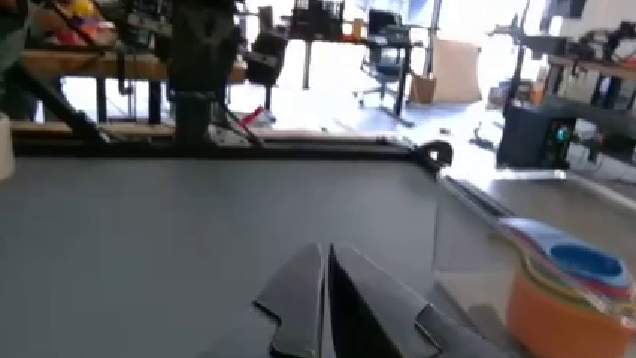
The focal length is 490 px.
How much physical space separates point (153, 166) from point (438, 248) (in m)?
0.40

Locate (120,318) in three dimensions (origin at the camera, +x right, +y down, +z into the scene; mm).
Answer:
(-145, 102, 345)

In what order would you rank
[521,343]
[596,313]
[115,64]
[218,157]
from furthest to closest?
[115,64]
[218,157]
[521,343]
[596,313]

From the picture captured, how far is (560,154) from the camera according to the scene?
349.1 centimetres

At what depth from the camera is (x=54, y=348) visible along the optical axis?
12.17 inches

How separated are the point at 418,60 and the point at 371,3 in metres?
0.74

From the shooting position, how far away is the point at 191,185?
0.59 m

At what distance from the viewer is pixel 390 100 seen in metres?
4.84

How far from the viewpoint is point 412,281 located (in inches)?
17.41

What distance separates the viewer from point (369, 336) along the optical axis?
0.235ft

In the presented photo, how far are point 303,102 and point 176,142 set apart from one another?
3705mm

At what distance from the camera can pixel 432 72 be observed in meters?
4.92

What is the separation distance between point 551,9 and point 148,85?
136.29 inches

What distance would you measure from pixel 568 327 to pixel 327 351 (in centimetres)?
16.9

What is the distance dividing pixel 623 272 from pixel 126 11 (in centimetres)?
51.7

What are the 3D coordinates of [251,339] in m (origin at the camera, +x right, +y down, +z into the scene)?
(-0.009, 0.021, 0.064)

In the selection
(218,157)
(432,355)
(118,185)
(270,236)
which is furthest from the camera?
(218,157)

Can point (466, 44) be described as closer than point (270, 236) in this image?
No

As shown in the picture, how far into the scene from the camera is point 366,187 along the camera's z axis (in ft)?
2.17

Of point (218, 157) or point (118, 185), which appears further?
point (218, 157)

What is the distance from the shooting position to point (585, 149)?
3.71 meters

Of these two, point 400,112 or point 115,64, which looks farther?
point 400,112

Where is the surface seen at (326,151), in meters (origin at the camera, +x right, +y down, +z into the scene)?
(0.011, -0.043, 0.757)
